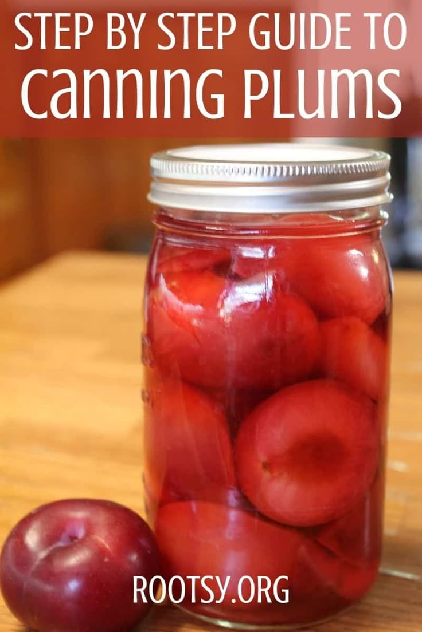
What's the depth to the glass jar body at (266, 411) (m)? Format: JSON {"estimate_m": 0.461}
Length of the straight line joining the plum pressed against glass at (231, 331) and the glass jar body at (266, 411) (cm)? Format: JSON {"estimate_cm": 3.2}
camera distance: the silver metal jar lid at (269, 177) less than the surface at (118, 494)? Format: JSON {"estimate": true}
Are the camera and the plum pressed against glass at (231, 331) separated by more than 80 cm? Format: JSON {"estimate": false}
